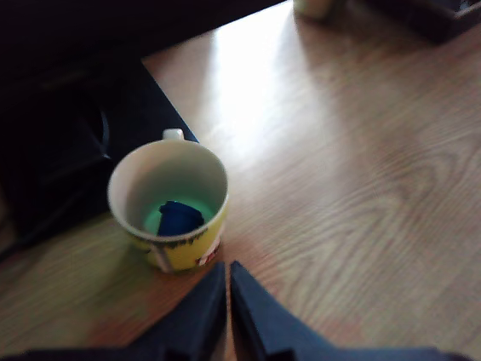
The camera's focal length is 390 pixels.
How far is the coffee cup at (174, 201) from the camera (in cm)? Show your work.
Actual size ≈ 8.3 cm
Opposite edges: (131, 239), (221, 162)
Size in pixels = √((221 - 131)² + (239 - 162)²) = 118 px
Depth = focal length · actual size / size in pixels = 390 · 8.3 / 118 = 27.4 cm
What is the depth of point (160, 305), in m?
0.294
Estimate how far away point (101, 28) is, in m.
0.255
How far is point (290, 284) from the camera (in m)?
0.298
